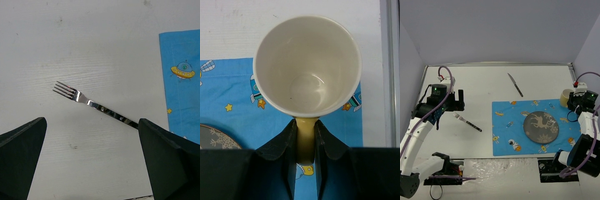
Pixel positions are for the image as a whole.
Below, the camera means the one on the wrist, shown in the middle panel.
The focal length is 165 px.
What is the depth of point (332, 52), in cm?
13.9
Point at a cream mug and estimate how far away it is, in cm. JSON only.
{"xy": [307, 63], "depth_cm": 15.8}
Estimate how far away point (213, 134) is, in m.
0.231
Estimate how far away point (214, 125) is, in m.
0.244
